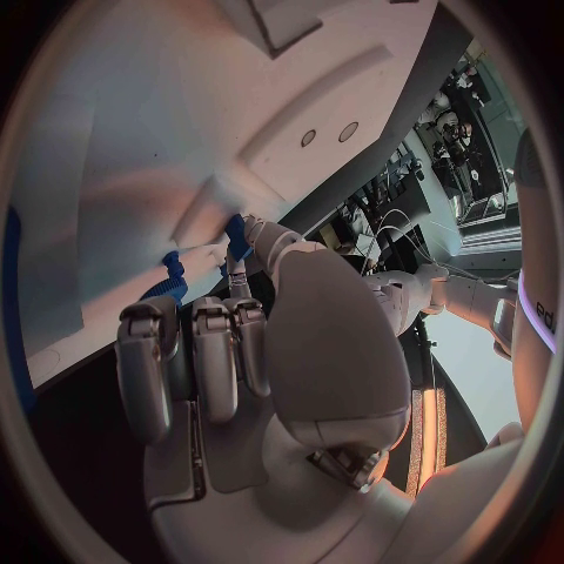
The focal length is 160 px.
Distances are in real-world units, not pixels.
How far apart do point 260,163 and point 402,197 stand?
148.6 centimetres

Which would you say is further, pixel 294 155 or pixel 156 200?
pixel 294 155

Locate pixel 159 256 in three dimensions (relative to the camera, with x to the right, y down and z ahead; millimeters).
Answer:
(-90, -16, 101)

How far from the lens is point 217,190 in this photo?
83mm

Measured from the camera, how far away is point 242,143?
73 millimetres

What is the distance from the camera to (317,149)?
4.29 inches

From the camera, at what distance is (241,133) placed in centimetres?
6.6

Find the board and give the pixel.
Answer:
[141, 119]

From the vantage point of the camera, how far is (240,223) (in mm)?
125

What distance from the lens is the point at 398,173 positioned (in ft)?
3.359

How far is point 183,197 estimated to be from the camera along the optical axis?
76 millimetres

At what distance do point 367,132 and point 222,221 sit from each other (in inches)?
6.53

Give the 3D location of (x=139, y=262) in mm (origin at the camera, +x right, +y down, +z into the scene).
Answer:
(-97, -11, 86)

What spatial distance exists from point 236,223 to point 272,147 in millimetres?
60

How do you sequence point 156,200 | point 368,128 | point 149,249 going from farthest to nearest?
point 368,128 → point 149,249 → point 156,200

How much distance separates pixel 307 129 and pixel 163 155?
81mm

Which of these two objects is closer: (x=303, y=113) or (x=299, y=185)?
(x=303, y=113)

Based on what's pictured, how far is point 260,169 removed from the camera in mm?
91
